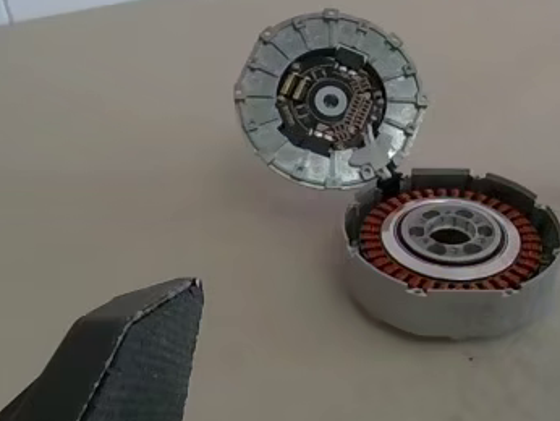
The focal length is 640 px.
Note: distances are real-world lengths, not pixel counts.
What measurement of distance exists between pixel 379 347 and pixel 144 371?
17.5 centimetres

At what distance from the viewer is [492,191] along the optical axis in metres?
0.292

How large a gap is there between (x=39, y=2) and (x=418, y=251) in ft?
1.532

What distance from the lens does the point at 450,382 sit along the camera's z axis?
8.86 inches

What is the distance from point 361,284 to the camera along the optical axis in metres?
0.251

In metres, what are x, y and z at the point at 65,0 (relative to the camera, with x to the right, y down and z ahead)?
(-0.188, -0.186, 0.596)

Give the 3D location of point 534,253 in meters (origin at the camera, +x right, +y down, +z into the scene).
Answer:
(0.106, 0.018, 0.255)

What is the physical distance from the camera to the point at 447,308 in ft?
0.765

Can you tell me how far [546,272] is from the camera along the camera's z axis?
0.233 m

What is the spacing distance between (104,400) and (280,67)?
0.797 feet

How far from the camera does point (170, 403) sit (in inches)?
3.47

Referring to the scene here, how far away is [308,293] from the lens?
27.1 centimetres

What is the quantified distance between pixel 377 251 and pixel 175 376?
0.179 m

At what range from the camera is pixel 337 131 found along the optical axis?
299 millimetres

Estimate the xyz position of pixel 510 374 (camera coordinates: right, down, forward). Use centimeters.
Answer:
(8.5, 6.1, 22.6)

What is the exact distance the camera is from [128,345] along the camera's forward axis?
0.076 metres
